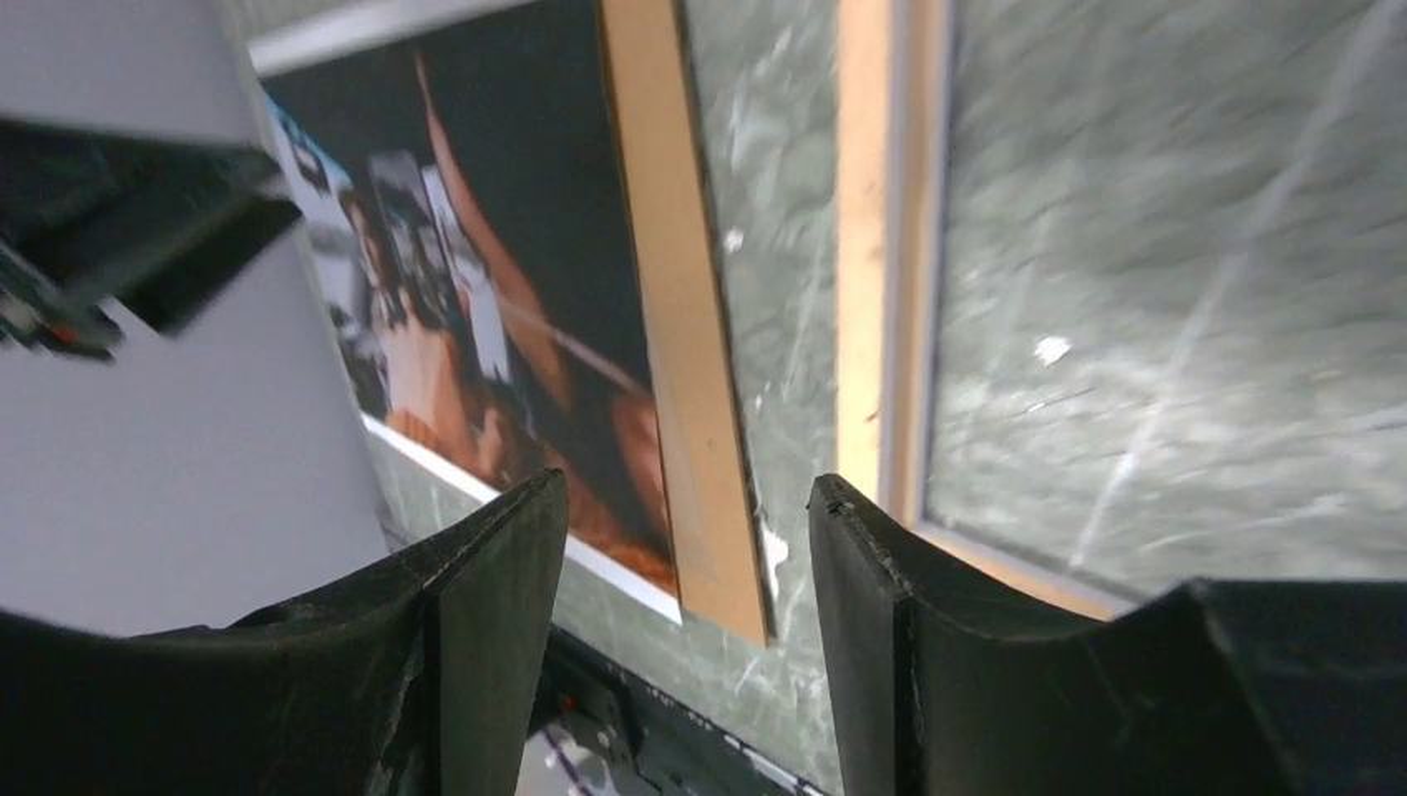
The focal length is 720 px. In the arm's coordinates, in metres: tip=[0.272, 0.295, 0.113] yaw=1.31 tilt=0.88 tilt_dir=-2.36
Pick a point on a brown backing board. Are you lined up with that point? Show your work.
Brown backing board: pixel (710, 514)
Going straight down, the gripper lands at: (942, 352)
Gap right in the picture ≈ -0.091 m
Gap up in the picture ≈ -0.102 m
Picture right, in the arm's axes = (cos(yaw), sin(yaw)) = (cos(1.31), sin(1.31)) = (0.258, 0.966)
Picture up, in the arm's axes = (-sin(yaw), cos(yaw)) = (-0.966, 0.258)
Move = gap right · picture right + gap up · picture up = -0.091 · (0.258, 0.966) + (-0.102) · (-0.966, 0.258) = (0.075, -0.114) m
New position = tip + move = (0.272, 0.295) + (0.075, -0.114) = (0.347, 0.181) m
Distance to move = √(0.075² + (-0.114)²) = 0.136 m
Lined up (within 0.02 m)? 0.136 ≥ 0.02, so no
